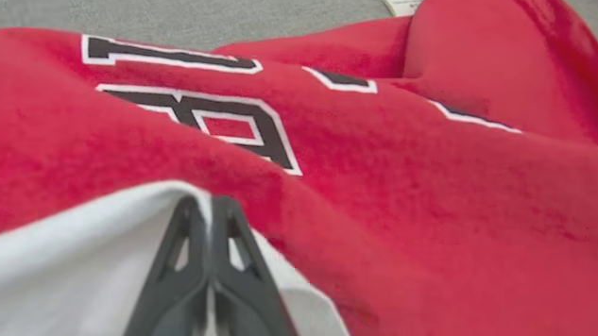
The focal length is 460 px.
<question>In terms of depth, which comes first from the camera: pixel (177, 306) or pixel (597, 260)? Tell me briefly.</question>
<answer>Going with pixel (177, 306).</answer>
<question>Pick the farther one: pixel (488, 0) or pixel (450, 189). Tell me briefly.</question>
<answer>It's pixel (488, 0).</answer>
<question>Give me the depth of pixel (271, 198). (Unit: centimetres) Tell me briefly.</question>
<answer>Somewhere near 13.3 centimeters.</answer>
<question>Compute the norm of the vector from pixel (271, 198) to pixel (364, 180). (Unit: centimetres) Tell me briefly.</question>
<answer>Straight line: 4.7 centimeters.</answer>
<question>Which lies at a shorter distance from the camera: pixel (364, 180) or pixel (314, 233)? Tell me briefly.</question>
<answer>Pixel (314, 233) is closer.</answer>
